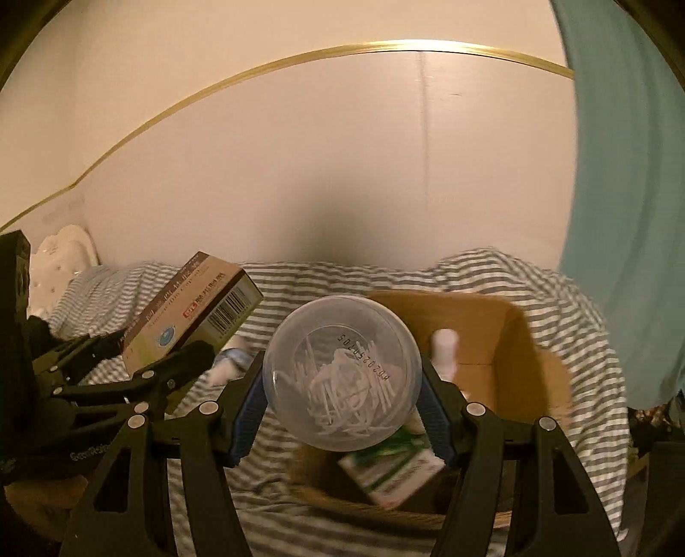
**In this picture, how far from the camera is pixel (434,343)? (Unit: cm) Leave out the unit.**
33.4

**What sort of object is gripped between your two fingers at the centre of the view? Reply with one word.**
Container

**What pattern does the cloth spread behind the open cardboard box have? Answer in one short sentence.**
The cloth has grey and white stripes.

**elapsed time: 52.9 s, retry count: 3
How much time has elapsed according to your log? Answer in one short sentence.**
The elapsed time is 52.9 s.

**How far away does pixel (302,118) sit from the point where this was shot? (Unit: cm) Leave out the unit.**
44.2

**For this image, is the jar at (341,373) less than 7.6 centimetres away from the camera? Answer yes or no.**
no

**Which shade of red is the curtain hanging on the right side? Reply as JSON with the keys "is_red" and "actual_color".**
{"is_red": false, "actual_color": "teal"}

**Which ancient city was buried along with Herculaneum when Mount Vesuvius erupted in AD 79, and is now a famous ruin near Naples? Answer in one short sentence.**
That city was Pompeii.

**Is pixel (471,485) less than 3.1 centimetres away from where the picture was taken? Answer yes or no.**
no

